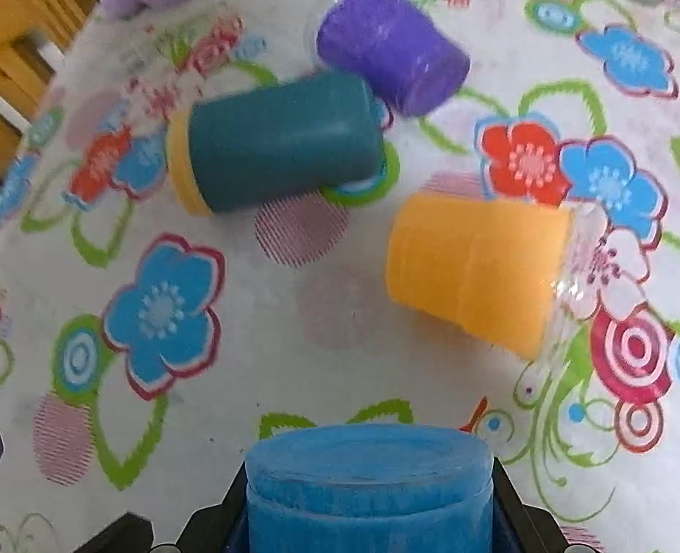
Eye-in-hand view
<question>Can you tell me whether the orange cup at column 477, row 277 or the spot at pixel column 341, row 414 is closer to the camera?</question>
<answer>the orange cup at column 477, row 277</answer>
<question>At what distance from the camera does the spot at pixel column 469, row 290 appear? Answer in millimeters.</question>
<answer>around 172mm</answer>
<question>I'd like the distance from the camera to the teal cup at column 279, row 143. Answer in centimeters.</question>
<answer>around 21.9cm</answer>
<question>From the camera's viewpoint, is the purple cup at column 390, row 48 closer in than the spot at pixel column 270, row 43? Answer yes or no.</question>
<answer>yes</answer>
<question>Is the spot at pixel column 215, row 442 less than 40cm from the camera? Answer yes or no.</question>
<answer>yes</answer>
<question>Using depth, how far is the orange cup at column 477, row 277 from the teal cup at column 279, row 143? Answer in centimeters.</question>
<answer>around 11.8cm</answer>
